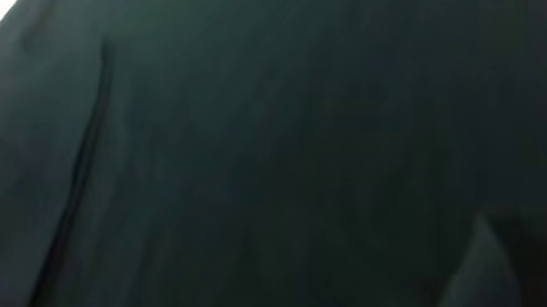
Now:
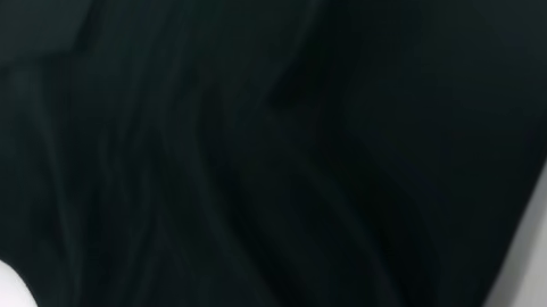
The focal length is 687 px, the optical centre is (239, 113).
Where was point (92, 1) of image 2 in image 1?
[23, 265]
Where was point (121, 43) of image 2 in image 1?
out of view
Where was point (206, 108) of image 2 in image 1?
out of view
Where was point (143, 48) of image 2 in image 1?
out of view
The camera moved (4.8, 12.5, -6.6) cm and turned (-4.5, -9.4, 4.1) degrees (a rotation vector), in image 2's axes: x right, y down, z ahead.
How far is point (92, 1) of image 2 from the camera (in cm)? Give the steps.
Match in image 1: (23, 265)
Lens distortion: small
Without the rotation = (23, 265) rotated by (4.5, 9.4, -4.1) degrees = (153, 215)
Shift in y = 215 - 1 = 214 px
Pixels from centre = 215 - 113 = 102 px
Depth = (focal length * move down - pixels from centre * move ahead) / shift = (687 * 12.5 - 102 * (-6.6)) / 214 = (8587.5 - (-673.2)) / 214 = 9260.7 / 214 = 43.3 cm
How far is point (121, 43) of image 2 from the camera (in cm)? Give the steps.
Match in image 1: out of view, so can't triangulate
Depth: about 40.1 cm
